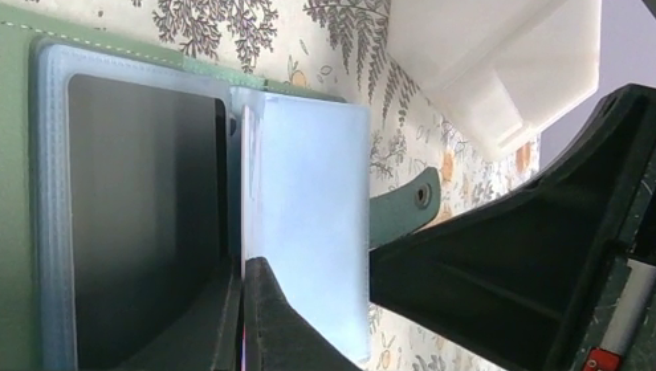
Depth of the surface at (590, 37) from the viewer?
Options: 50.9cm | 32.1cm | 127.7cm | 80.6cm

32.1cm

Which is at a greater distance from the camera, the surface at (4, 354) or the surface at (129, 80)?
Options: the surface at (129, 80) | the surface at (4, 354)

the surface at (129, 80)

Along the viewing direction, how far away is the surface at (382, 276)?
Options: 45.0cm | 11.0cm | 22.2cm

22.2cm

How far is the surface at (149, 251) away from the surface at (590, 37)?
Options: 51.8cm | 27.8cm | 96.3cm | 15.0cm

27.8cm

Relative to the surface at (149, 251), how far back does the surface at (431, 305) sit?
Options: 8.7cm | 33.5cm | 17.1cm | 65.6cm

8.7cm

